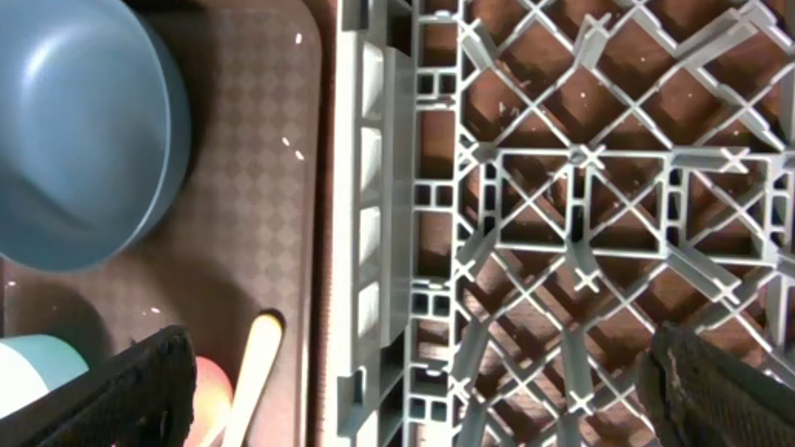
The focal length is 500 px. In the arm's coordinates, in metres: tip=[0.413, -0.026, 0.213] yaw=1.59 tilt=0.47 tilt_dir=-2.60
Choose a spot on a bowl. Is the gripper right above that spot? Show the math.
Bowl: pixel (65, 111)
Going straight down, the gripper lands at: (497, 237)
Error right in the image ≈ -0.332 m
Error up in the image ≈ 0.080 m
Image right, in the arm's axes = (cos(yaw), sin(yaw)) = (cos(1.59), sin(1.59)) = (-0.019, 1.000)
Image up, in the arm's axes = (-sin(yaw), cos(yaw)) = (-1.000, -0.019)
Move = error right × image right + error up × image up = -0.332 × (-0.019, 1.000) + 0.080 × (-1.000, -0.019) = (-0.074, -0.334) m
Goal = tip + move = (0.413, -0.026) + (-0.074, -0.334) = (0.339, -0.360) m
Length of the move = √((-0.074)² + (-0.334)²) = 0.342 m
Lined up (within 0.02 m)? 0.342 ≥ 0.02, so no
